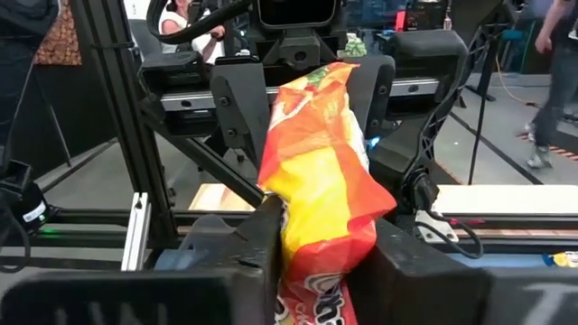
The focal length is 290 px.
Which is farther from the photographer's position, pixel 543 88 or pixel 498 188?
pixel 543 88

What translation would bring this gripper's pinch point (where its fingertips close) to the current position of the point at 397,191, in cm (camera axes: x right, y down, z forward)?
(13.5, 2.3, 27.6)

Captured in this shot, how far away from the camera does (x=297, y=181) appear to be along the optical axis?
83 mm

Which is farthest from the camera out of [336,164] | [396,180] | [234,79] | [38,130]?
[38,130]

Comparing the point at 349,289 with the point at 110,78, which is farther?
the point at 110,78

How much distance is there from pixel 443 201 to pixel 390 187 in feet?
0.672

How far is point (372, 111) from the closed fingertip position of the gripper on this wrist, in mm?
77

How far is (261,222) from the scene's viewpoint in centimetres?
8.1

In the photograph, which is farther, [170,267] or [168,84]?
[170,267]

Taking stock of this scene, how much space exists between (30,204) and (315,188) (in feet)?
1.875

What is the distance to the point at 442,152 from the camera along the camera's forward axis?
8.134 ft

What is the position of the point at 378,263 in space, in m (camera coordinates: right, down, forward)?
(0.021, 0.024, 0.067)

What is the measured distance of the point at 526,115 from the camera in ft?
10.276

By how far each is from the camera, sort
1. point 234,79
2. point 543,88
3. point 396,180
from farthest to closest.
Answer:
1. point 543,88
2. point 396,180
3. point 234,79

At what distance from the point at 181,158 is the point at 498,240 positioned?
232.8 cm

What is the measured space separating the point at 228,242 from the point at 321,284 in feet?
0.094

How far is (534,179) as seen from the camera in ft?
6.759

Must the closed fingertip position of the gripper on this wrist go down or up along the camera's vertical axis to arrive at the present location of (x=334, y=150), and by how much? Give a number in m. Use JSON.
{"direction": "up", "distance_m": 0.021}

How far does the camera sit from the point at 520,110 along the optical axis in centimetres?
324.4

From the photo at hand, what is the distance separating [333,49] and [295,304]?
144 mm

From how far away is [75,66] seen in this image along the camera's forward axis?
2.297 metres

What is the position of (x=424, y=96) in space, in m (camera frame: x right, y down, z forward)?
(0.085, -0.039, 0.180)

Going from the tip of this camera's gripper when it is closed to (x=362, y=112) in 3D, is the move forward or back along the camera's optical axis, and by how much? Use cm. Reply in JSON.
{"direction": "forward", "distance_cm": 4.1}

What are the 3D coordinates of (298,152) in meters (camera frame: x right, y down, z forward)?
(0.003, -0.002, 0.088)

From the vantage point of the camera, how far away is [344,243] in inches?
2.71

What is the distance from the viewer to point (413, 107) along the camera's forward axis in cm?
18.5
